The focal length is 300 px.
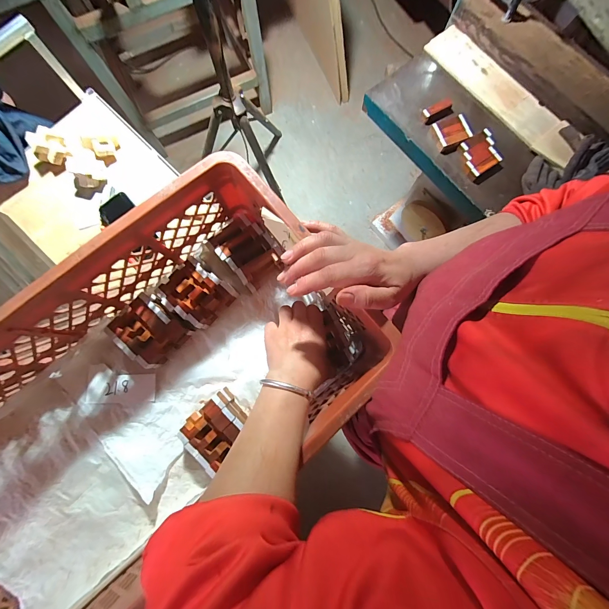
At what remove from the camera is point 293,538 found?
0.777ft

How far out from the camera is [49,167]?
72.7 cm

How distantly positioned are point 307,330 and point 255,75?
150.9 centimetres

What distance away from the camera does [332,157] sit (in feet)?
5.284

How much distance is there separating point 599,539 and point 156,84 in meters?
2.284

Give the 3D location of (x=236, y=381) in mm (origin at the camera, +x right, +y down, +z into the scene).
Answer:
(-107, 122, 472)

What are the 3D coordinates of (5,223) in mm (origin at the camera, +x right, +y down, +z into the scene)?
(-685, -186, 680)

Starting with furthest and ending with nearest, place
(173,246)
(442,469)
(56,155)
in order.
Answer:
(56,155), (173,246), (442,469)

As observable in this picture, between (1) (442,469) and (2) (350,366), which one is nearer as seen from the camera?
(1) (442,469)

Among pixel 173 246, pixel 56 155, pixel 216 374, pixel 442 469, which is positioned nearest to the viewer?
pixel 442 469

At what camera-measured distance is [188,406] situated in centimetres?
46.6

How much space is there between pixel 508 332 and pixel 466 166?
66.6 centimetres

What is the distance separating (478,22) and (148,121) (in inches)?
55.16

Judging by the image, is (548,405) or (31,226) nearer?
(548,405)

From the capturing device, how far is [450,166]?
28.62 inches

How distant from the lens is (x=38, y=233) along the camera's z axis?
2.377 ft

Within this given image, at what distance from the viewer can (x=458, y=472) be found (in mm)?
178

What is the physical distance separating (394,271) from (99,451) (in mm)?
491

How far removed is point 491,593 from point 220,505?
6.91 inches

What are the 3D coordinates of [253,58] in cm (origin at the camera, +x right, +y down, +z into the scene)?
(-23.3, -111.3, 134.3)

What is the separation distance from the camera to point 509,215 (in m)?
0.377

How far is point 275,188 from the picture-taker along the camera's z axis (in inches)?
48.52

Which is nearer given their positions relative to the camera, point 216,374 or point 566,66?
point 216,374
